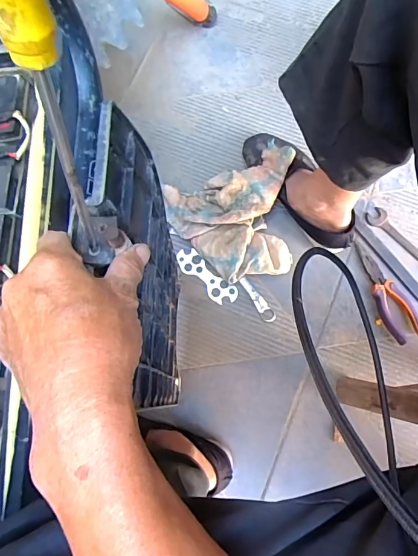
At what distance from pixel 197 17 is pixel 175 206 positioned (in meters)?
0.39

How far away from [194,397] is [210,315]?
13.7 centimetres

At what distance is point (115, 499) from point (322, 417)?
54.2cm

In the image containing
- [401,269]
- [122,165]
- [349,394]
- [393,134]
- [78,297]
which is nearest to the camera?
[78,297]

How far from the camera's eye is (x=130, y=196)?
32.3 centimetres

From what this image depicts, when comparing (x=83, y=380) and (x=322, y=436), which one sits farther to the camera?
(x=322, y=436)

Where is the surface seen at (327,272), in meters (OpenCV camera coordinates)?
(0.204, -0.010, 0.700)

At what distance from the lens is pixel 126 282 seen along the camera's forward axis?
0.25 m

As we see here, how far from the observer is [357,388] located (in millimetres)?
611

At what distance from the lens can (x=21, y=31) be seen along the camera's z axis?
0.12 meters

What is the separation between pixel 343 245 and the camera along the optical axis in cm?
67.2

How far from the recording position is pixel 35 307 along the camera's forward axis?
8.36 inches

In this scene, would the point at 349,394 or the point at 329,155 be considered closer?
the point at 329,155

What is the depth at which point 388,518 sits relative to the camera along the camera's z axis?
11.38 inches

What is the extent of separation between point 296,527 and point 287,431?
40.0 cm

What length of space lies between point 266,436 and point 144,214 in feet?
1.47

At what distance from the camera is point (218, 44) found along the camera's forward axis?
0.83 metres

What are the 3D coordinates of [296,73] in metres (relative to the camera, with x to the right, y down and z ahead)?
(0.107, -0.250, 0.498)

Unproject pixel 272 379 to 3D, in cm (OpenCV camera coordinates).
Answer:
(10.4, 16.8, 67.1)

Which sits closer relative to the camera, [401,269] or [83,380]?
[83,380]

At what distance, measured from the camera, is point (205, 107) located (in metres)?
0.79

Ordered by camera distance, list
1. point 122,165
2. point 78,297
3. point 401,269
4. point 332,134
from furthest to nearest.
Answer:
point 401,269 → point 332,134 → point 122,165 → point 78,297

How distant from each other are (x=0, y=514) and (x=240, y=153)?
0.65 m
